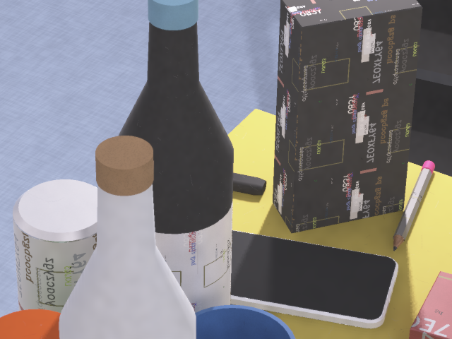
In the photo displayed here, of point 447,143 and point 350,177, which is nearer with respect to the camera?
point 350,177

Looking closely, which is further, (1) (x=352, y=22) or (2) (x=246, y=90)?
(2) (x=246, y=90)

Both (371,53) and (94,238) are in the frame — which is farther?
(371,53)

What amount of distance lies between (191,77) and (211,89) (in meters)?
1.740

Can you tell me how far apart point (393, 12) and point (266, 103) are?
1.518m

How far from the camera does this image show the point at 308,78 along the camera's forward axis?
129.4 cm

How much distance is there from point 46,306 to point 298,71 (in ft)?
0.812

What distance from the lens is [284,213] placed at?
1381 millimetres

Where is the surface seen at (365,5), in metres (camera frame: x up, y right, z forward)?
(0.116, 0.099, 1.292)

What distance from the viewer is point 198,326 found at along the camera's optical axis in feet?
3.769

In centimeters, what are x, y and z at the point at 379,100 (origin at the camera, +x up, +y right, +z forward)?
(5.0, 11.2, 132.8)

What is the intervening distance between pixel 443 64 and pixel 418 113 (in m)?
0.186

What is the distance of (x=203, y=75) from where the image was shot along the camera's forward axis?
9.392 ft

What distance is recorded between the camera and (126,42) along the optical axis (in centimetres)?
293.7

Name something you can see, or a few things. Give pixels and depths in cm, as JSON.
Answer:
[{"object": "box", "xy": [344, 109], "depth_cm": 132.2}]

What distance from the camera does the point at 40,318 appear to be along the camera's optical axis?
1125mm

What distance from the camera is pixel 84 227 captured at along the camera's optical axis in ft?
3.868

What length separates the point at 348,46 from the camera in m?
1.290
